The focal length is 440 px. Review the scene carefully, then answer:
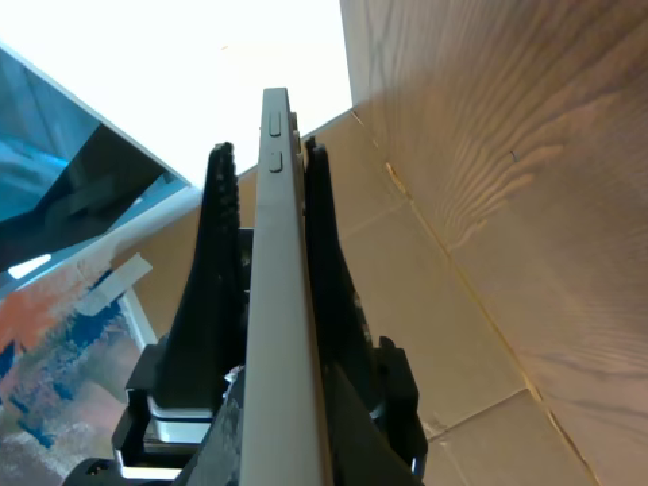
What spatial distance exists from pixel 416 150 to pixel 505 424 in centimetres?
48.4

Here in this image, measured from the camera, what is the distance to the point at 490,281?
25.80 inches

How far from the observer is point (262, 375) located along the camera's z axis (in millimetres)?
66

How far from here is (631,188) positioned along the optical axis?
11.15 inches

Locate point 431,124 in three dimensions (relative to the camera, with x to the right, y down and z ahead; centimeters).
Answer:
(12.4, -13.9, 52.8)

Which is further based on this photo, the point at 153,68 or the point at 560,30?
the point at 153,68

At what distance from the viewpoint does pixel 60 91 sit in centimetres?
47.8

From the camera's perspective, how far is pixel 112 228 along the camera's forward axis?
2.824ft

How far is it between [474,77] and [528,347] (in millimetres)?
445

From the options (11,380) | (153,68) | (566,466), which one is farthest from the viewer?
(11,380)

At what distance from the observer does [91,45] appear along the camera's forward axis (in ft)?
1.464

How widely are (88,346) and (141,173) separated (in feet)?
1.200

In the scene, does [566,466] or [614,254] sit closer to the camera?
[614,254]

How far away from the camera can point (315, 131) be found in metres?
0.887

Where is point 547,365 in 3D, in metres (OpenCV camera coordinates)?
(0.301, 0.166, 0.626)

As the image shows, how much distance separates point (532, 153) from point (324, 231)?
0.304 meters

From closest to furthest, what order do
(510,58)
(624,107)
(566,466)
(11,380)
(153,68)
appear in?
1. (624,107)
2. (510,58)
3. (153,68)
4. (566,466)
5. (11,380)

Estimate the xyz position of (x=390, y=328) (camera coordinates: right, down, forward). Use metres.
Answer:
(0.118, 0.155, 0.810)

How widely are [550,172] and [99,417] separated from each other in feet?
2.746

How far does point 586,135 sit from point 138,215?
78.2 cm

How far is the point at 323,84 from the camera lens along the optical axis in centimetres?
74.4

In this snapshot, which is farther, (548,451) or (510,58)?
(548,451)

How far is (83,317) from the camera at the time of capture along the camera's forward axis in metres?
0.834
